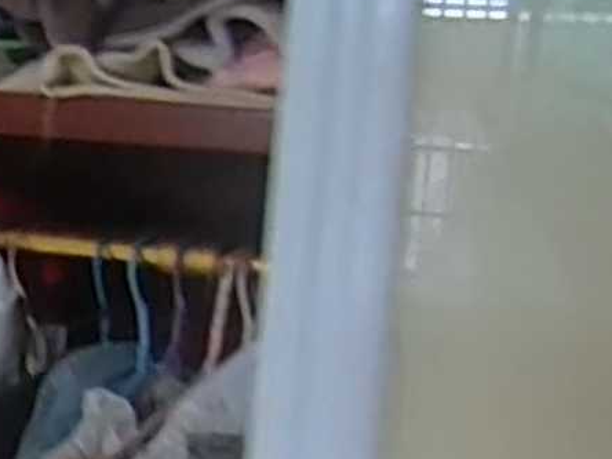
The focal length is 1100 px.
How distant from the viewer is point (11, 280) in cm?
75.2

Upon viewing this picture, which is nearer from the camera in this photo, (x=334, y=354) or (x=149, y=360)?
(x=334, y=354)

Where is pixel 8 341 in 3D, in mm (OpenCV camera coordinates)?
(-205, 78, 751)

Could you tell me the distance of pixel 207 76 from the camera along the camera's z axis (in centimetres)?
47.0

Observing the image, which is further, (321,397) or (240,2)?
(240,2)

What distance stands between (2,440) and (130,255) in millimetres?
147

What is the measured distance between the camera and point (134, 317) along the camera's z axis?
753 mm

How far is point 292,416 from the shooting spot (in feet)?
1.140

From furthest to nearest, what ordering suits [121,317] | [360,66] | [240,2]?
1. [121,317]
2. [240,2]
3. [360,66]

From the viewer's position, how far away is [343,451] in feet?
1.138

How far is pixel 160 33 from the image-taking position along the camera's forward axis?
18.03 inches

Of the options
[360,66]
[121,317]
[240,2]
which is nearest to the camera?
[360,66]

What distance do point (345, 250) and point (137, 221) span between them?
1.624ft

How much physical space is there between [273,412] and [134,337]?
42.1 centimetres

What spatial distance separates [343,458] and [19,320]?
0.457m

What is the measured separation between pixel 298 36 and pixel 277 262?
0.071 meters

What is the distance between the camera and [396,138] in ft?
1.135

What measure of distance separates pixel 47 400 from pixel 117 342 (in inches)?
2.45

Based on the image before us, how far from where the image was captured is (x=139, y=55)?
1.505 ft

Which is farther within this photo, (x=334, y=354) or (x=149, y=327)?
(x=149, y=327)

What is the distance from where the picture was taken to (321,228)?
1.118 ft

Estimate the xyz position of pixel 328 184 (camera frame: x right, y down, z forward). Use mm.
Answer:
(7, -14, 338)

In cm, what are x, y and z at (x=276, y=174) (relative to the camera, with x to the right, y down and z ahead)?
(-0.9, -1.7, 34.5)
